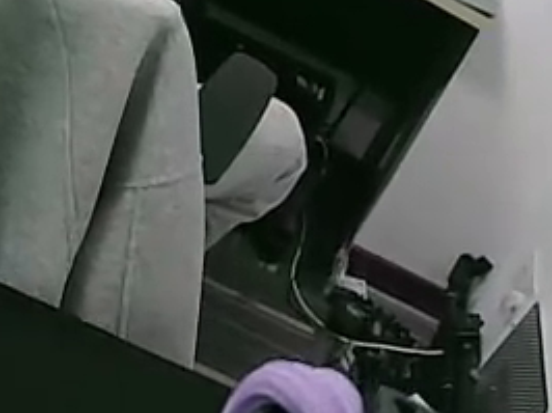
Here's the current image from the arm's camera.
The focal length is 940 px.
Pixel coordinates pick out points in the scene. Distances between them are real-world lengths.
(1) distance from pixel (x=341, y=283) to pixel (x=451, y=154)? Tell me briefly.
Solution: Estimated: 0.41 metres.
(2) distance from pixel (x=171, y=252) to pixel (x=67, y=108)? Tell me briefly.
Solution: Estimated: 0.13 metres.
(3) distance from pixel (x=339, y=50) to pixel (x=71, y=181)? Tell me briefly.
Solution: Estimated: 1.49 metres.
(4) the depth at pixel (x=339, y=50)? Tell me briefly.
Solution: Close to 2.07 metres.
